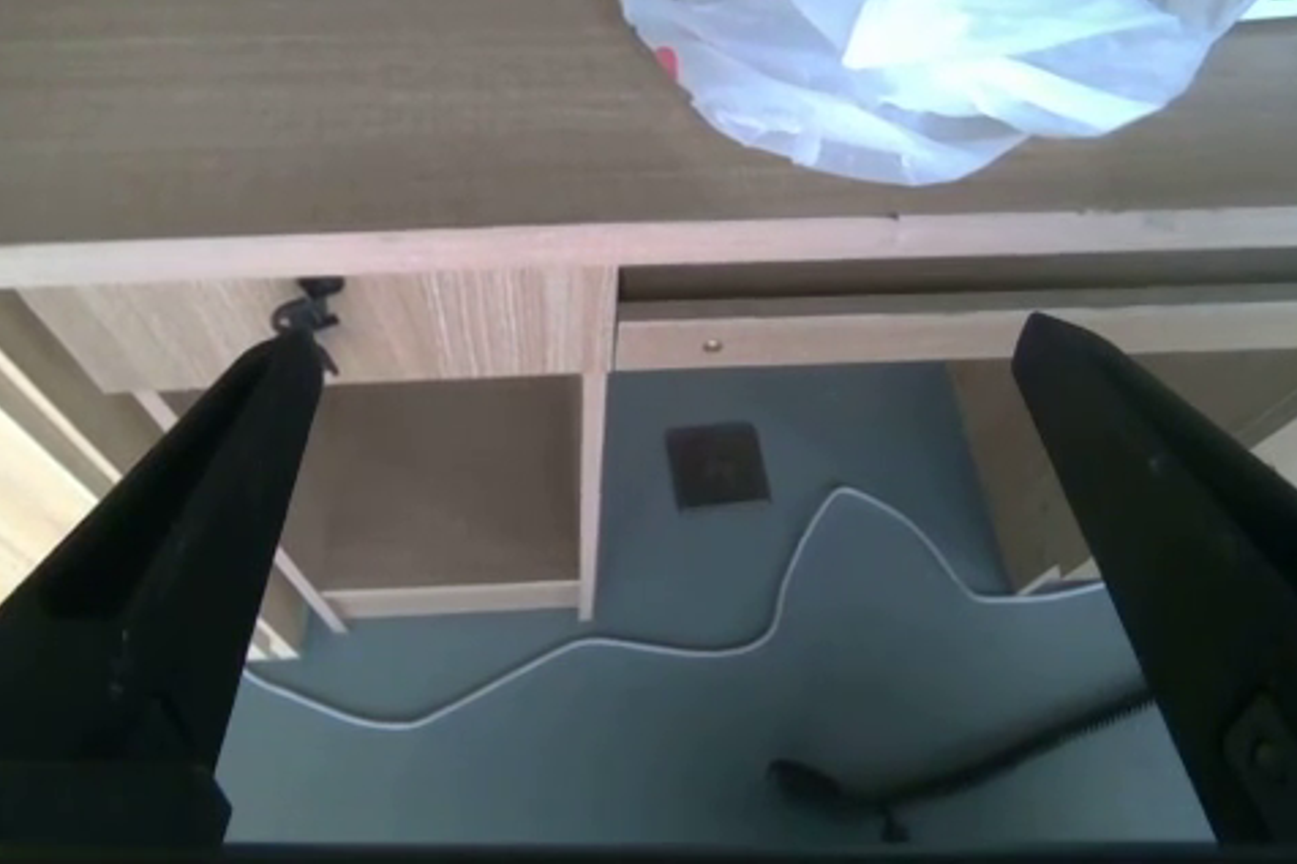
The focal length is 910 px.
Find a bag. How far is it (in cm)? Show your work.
Position in the image: (892, 28)
Endpoints: (638, 34), (1222, 34)
Apparent size = 1222 − 638 = 584 px
True size ≈ 23.4 cm
Distance from the camera = focal length × true size / apparent size = 910 × 23.4 / 584 = 36.5 cm
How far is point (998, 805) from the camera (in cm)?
92.0
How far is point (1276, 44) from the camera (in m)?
0.460
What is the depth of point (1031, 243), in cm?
40.3
